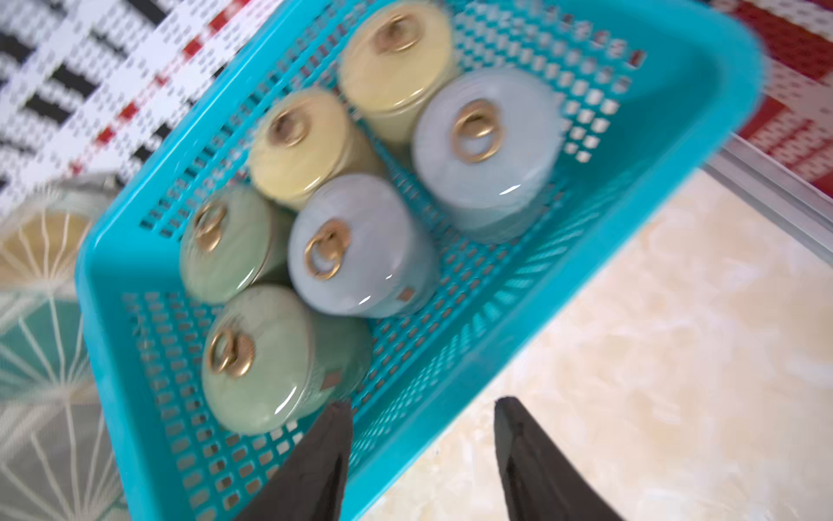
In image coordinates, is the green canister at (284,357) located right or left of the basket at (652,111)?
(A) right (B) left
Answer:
B
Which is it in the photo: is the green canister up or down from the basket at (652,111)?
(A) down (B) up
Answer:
A
